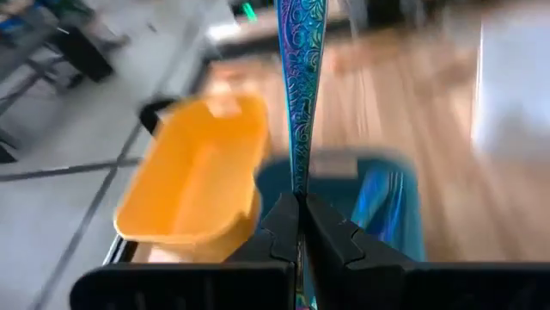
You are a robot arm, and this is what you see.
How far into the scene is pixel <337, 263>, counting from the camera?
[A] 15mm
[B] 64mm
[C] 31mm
[B] 64mm
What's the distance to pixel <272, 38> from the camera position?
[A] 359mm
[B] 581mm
[B] 581mm
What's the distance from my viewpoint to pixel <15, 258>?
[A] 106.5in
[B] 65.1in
[B] 65.1in
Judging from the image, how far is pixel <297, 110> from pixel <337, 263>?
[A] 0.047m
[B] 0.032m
[A] 0.047m
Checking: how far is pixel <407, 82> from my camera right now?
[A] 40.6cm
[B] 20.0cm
[A] 40.6cm
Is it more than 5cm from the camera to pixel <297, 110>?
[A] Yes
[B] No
[A] Yes
